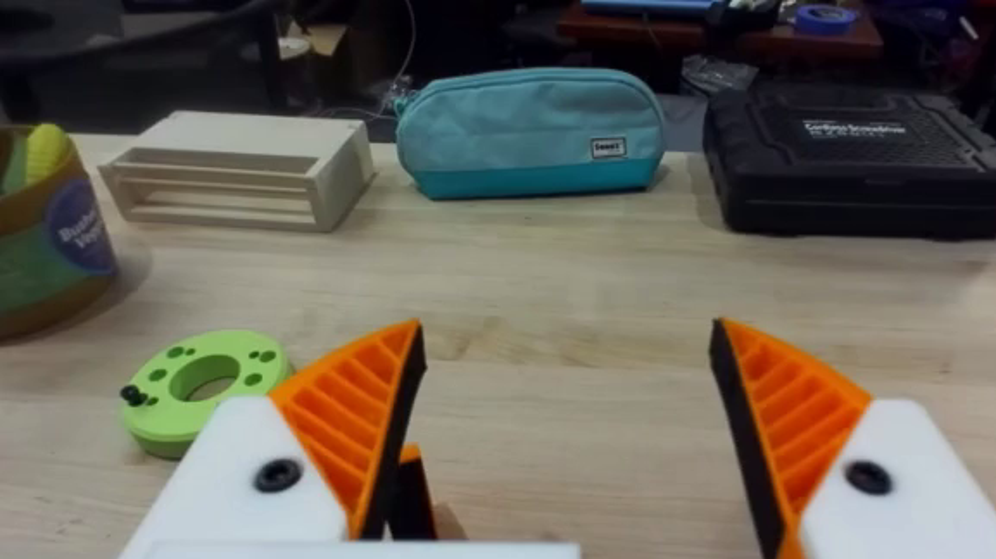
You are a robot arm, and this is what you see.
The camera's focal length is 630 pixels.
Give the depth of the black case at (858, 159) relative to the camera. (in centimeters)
49.2 cm.
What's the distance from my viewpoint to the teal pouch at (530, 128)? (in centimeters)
54.3 cm.
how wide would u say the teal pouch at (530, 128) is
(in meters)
0.106 m.
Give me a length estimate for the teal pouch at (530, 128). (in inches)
9.2 in.
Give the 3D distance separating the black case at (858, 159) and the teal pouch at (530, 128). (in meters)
0.266 m.
